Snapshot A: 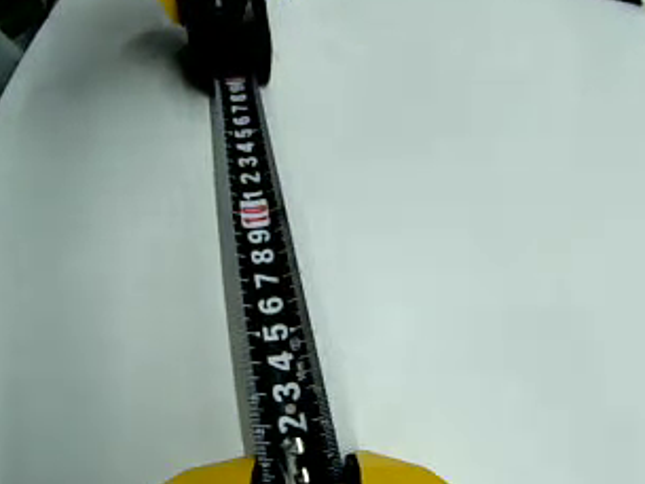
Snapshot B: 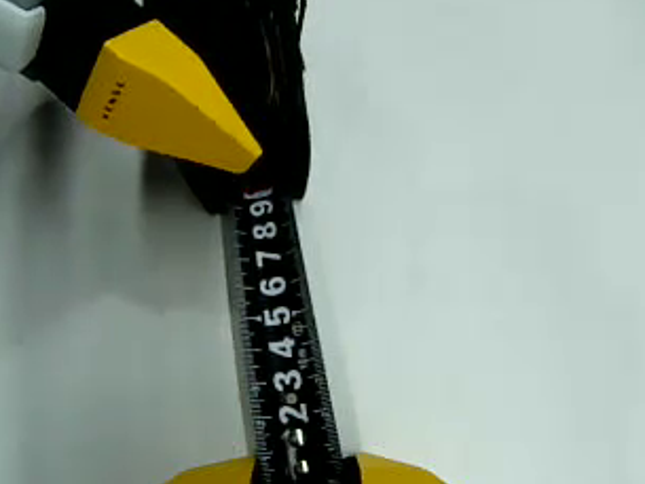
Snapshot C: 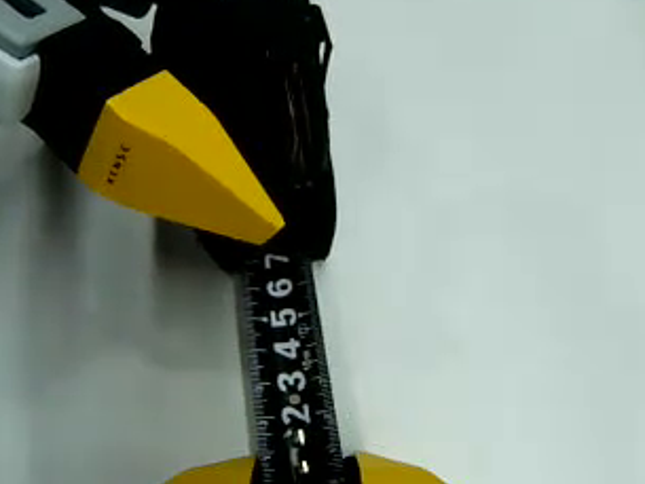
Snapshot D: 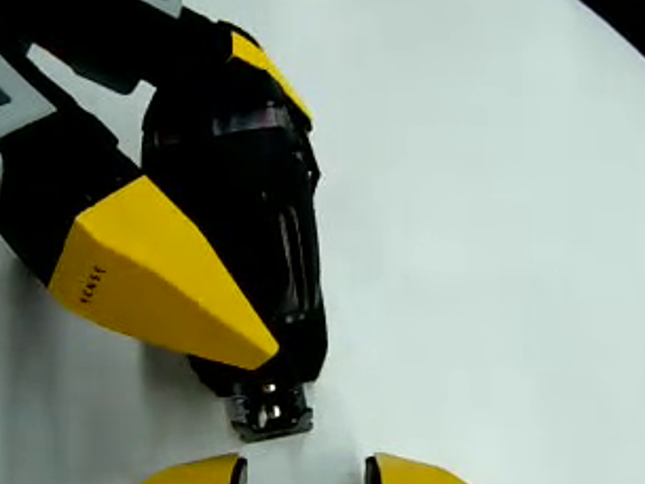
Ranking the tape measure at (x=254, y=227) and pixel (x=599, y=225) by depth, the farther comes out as pixel (x=599, y=225).
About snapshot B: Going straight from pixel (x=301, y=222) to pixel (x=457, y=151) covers 7 cm.
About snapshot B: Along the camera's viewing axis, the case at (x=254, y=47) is 13 cm out.
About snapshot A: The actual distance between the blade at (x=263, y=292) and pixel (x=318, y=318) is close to 2 cm.
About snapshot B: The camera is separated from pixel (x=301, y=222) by 16 cm.
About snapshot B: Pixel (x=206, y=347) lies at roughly 14 cm from the camera.
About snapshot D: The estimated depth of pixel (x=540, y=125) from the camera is 24 cm.
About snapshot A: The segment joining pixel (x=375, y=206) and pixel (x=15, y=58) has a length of 36 cm.
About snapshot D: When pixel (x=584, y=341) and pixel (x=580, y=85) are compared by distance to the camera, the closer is pixel (x=584, y=341).
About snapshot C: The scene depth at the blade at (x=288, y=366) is 12 cm.
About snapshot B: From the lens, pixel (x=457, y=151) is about 17 cm away.
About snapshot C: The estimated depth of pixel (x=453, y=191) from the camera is 17 cm.
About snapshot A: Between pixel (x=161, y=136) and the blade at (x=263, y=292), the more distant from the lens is pixel (x=161, y=136).
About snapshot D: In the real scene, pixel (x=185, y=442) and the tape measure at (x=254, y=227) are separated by 8 cm, point to point.
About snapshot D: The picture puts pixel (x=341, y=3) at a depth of 36 cm.
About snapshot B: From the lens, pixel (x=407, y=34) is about 21 cm away.
